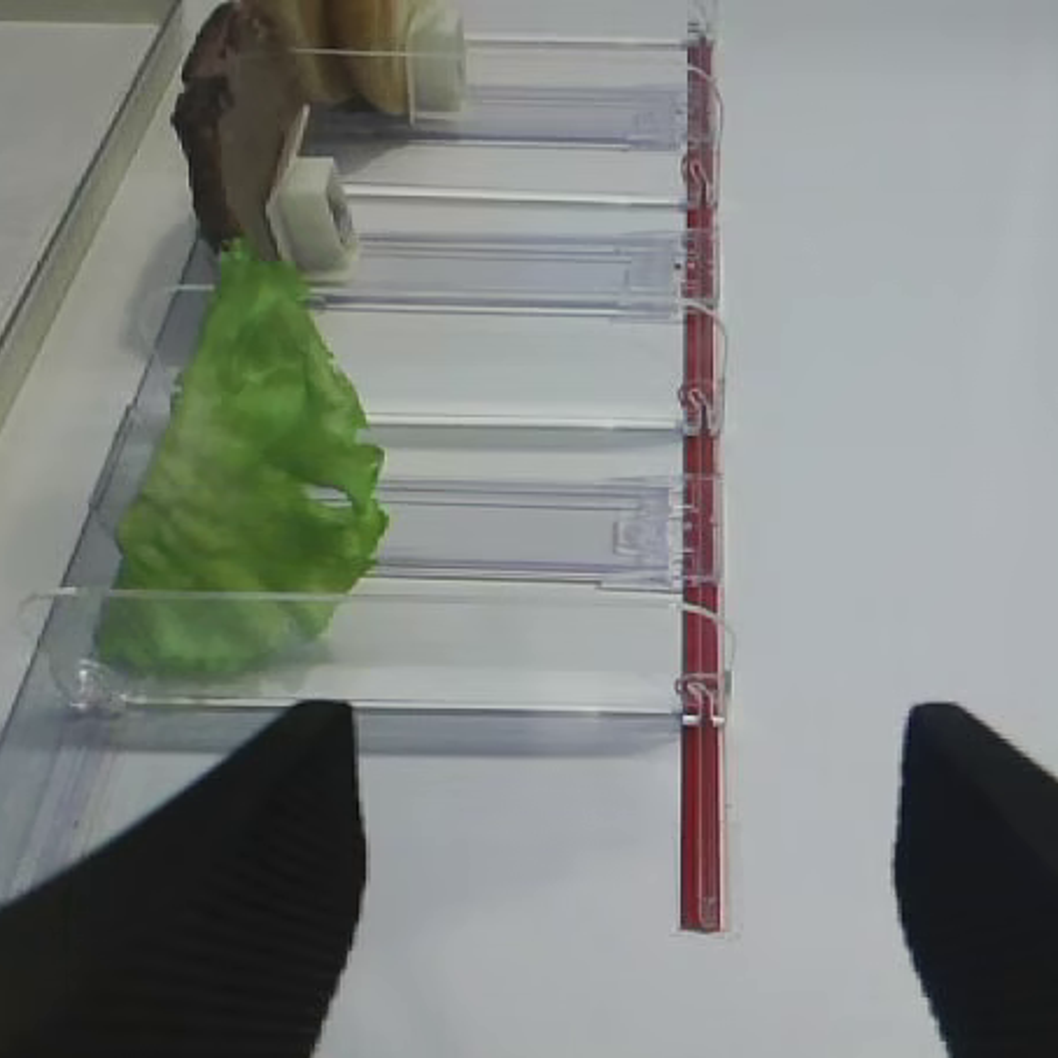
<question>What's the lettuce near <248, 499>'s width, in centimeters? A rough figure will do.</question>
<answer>6 cm</answer>
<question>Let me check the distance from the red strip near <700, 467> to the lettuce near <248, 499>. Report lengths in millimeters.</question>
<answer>142 mm</answer>
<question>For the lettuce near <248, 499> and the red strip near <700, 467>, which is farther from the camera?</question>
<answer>the red strip</answer>
